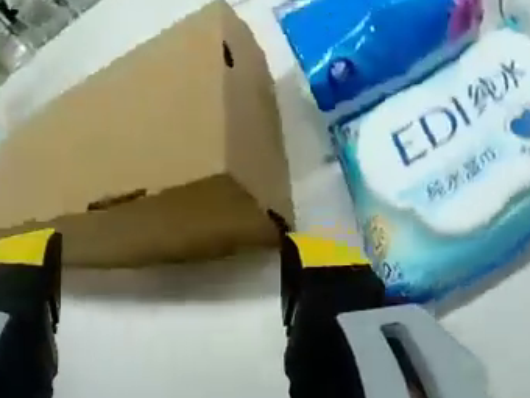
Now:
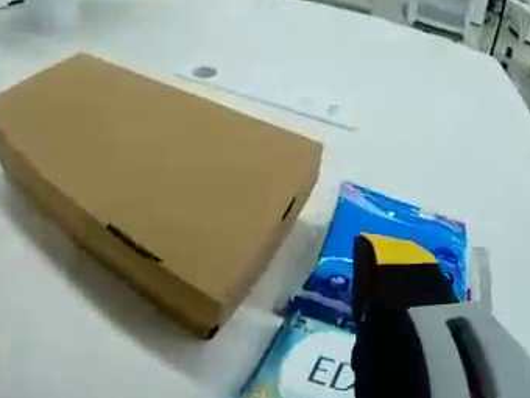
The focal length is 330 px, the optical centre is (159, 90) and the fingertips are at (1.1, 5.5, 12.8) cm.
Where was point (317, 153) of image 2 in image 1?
[223, 4]
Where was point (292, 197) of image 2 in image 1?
[222, 44]
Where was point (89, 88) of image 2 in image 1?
[31, 138]
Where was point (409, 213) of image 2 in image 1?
out of view
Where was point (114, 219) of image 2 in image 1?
[92, 198]
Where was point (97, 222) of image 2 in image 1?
[83, 214]
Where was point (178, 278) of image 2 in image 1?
[172, 189]
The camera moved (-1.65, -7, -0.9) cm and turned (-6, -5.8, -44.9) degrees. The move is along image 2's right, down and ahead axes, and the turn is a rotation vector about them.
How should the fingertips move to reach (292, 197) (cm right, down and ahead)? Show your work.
Match in image 1: (222, 44)
Lens distortion: too large to triangulate
Estimated depth ≈ 19.1 cm
Right of the camera ≈ 8.5 cm
Down from the camera ≈ 6.8 cm
Offset = (right, down, depth) − fingertips = (8.5, 6.8, 19.1) − (1.1, 5.5, 12.8) = (7.4, 1.3, 6.3) cm
If I closed now, would that point be between the fingertips? no
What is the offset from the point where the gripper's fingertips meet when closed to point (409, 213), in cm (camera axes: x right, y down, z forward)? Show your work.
Match in image 1: out of view, so can't triangulate
Estimated depth ≈ 19.1 cm
Right of the camera ≈ 19.7 cm
Down from the camera ≈ 9.6 cm
Offset = (right, down, depth) − fingertips = (19.7, 9.6, 19.1) − (1.1, 5.5, 12.8) = (18.6, 4.1, 6.3) cm
If I closed now, would that point be between the fingertips? no
